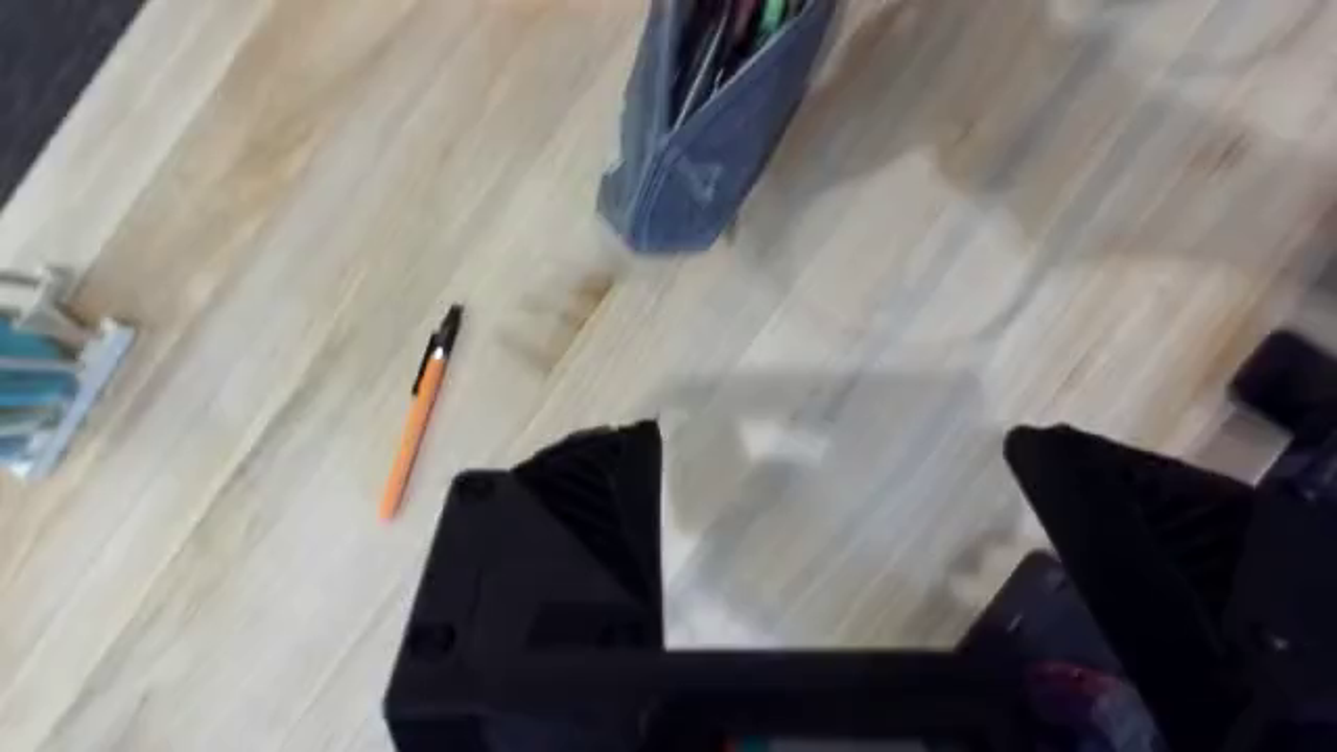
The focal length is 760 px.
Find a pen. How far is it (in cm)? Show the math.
Position in the image: (418, 408)
Edge pixels: (383, 516), (453, 306)
Span in pixels = sqrt((453 - 383)^2 + (516 - 306)^2) = 221 px
Real span: about 14.0 cm
Distance from the camera = focal length * real span / span in pixels = 760 * 14.0 / 221 = 48.1 cm
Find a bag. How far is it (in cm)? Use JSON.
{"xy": [700, 128], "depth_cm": 38.6}
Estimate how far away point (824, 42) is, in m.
0.464
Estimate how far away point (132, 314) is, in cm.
52.6
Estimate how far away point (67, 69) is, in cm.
159.1
